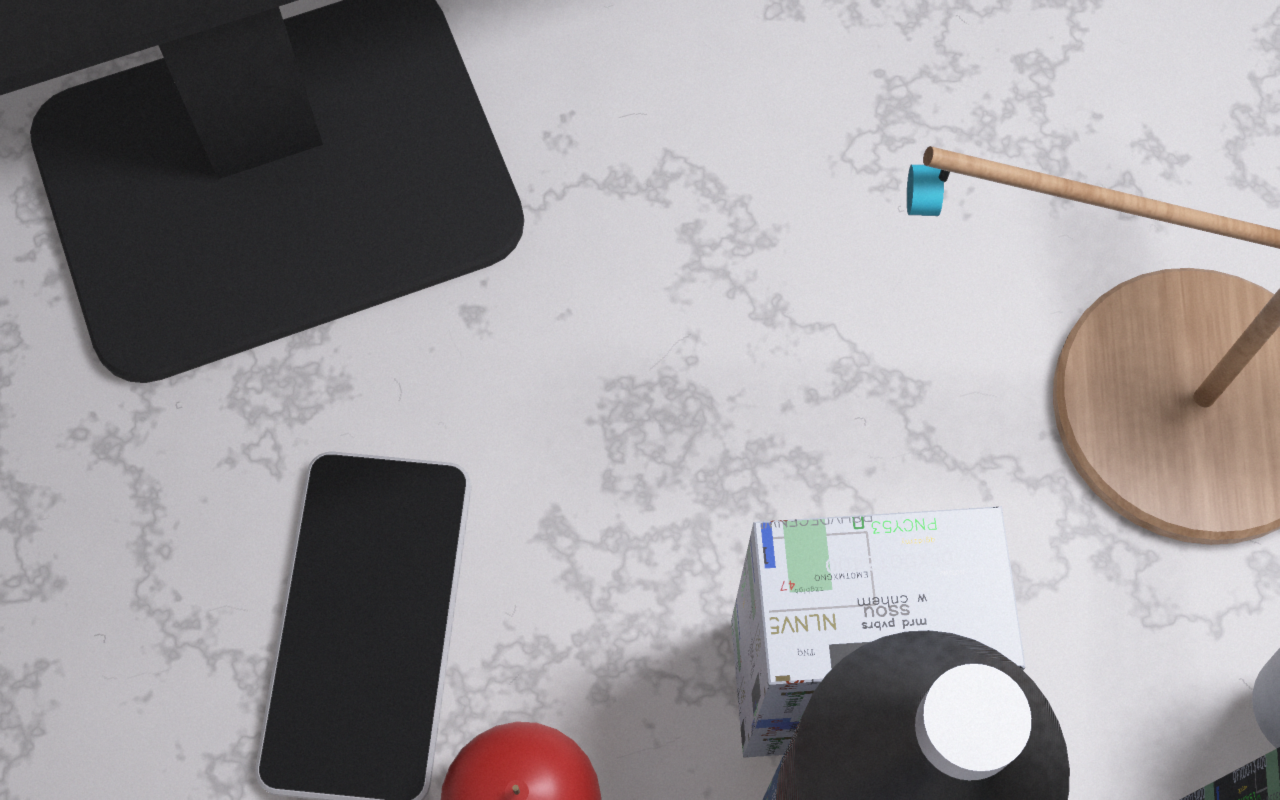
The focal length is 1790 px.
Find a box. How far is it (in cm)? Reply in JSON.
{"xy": [859, 600], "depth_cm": 67.0}
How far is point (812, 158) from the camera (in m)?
0.914
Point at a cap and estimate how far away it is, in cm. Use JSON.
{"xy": [924, 191], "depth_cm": 65.4}
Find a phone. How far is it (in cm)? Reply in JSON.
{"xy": [365, 630], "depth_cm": 81.5}
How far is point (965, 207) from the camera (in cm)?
90.5
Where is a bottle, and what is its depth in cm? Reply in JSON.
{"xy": [924, 731], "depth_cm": 50.0}
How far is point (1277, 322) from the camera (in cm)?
75.7
